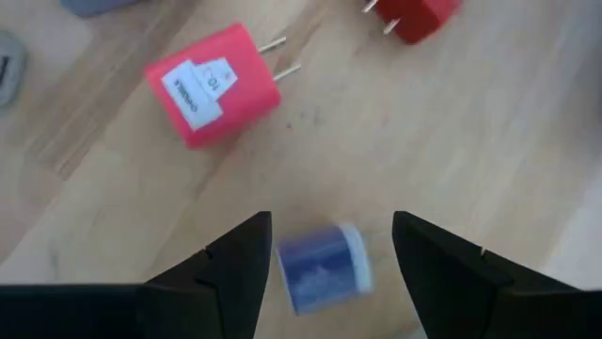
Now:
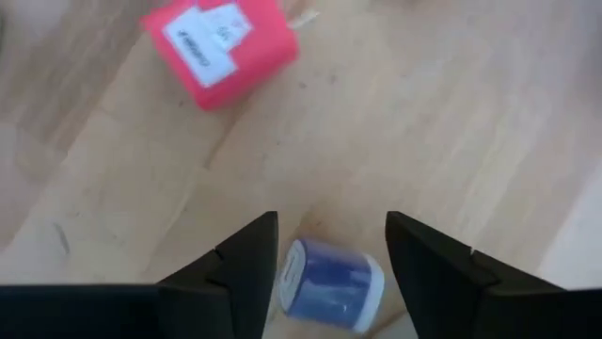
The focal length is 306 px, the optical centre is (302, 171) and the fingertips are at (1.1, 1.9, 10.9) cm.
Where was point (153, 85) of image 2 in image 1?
[150, 123]
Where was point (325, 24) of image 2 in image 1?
[310, 74]
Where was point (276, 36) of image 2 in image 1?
[260, 86]
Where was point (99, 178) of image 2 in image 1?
[95, 203]
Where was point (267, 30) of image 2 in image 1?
[252, 81]
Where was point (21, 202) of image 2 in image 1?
[21, 221]
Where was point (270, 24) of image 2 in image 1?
[255, 77]
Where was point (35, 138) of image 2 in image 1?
[40, 166]
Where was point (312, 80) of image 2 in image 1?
[299, 121]
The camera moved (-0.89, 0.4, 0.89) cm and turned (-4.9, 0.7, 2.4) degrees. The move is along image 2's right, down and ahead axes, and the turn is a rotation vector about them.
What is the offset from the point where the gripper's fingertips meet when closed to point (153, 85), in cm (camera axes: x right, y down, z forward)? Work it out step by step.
Same point in image 1: (150, 123)
Lens distortion: small
Without the rotation = (150, 123) rotated by (4.9, -0.7, -2.4) degrees = (140, 102)
Parallax in y = 102 - 85 = 17 px
Pixels from centre = 102 - 171 = -69 px
Depth = (focal length × move down - pixels from centre × move ahead) / parallax = (306 × 0.4 - (-69) × 0.89) / 17 = (122.4 - (-61.41)) / 17 = 183.81 / 17 = 10.8 cm
Right of the camera = (x - centre x) × depth / focal length = (153 - 302) × 10.8 / 306 = -5.3 cm
Down from the camera = (y - centre y) × depth / focal length = (85 - 171) × 10.8 / 306 = -3.0 cm
From the fingertips = (right, down, depth) - fingertips = (-5.3, -3.0, 10.8) - (1.1, 1.9, 10.9) = (-6.4, -4.9, -0.1) cm
Is that point where the fingertips would close? no
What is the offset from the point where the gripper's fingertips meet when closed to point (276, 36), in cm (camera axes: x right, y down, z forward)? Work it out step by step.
Same point in image 1: (260, 86)
Lens distortion: small
Without the rotation = (260, 86) rotated by (4.9, -0.7, -2.4) degrees = (251, 59)
Parallax in x = 251 - 276 = -25 px
Pixels from centre = 251 - 302 = -51 px
Depth = (focal length × move right - pixels from centre × move ahead) / parallax = (306 × (-0.89) - (-51) × 0.89) / (-25) = (-272.34 - (-45.39)) / (-25) = -226.95 / (-25) = 9.1 cm
Right of the camera = (x - centre x) × depth / focal length = (276 - 302) × 9.1 / 306 = -0.8 cm
Down from the camera = (y - centre y) × depth / focal length = (36 - 171) × 9.1 / 306 = -4.0 cm
From the fingertips = (right, down, depth) - fingertips = (-0.8, -4.0, 9.1) - (1.1, 1.9, 10.9) = (-1.9, -5.9, -1.8) cm
Is that point where the fingertips would close? no
